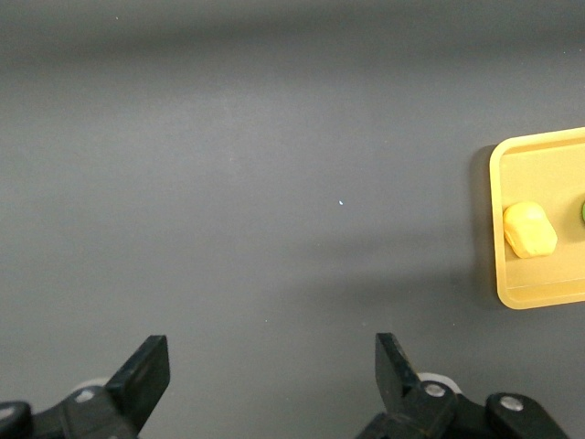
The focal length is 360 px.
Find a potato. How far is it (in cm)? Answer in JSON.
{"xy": [529, 230], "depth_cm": 50.8}
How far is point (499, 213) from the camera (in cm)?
52.6
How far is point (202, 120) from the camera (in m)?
0.536
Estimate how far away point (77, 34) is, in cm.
51.7
